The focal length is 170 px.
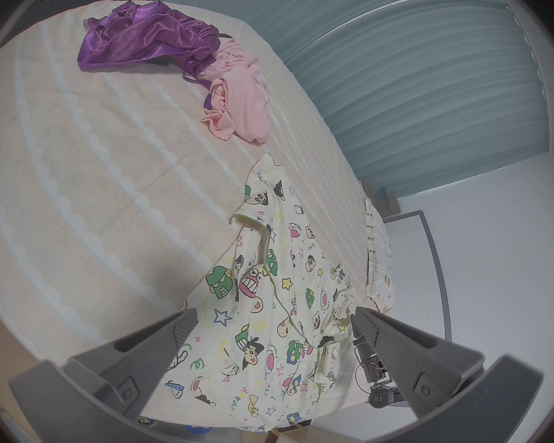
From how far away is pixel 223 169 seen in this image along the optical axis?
0.28m

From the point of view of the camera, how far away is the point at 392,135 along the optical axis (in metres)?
1.16

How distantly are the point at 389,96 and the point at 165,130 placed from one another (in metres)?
1.52

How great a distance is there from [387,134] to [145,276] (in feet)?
5.57

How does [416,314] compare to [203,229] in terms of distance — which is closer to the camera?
[203,229]

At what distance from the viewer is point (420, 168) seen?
1245mm

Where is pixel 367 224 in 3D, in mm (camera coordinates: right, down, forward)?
(605, 15, 1027)

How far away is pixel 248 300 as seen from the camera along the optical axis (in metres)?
0.22

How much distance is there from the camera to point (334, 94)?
1.09m

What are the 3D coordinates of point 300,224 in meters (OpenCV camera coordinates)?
(0.057, 0.007, 0.400)

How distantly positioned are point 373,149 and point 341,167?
2.274 ft

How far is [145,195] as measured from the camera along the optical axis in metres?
0.17

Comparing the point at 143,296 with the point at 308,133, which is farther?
the point at 308,133

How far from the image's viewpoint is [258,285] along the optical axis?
0.25m

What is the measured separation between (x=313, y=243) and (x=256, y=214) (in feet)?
0.71

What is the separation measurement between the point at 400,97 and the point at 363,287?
4.597ft

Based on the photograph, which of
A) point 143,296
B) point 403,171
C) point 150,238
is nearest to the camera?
point 143,296

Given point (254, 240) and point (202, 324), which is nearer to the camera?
point (202, 324)

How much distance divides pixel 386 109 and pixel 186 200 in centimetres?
155.5

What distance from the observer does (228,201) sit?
0.891 ft

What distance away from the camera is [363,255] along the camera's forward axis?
80.8 centimetres

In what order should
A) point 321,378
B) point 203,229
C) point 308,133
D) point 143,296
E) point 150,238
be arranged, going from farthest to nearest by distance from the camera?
point 308,133, point 321,378, point 203,229, point 150,238, point 143,296

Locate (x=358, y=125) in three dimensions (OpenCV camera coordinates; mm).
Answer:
(687, -815, 1213)
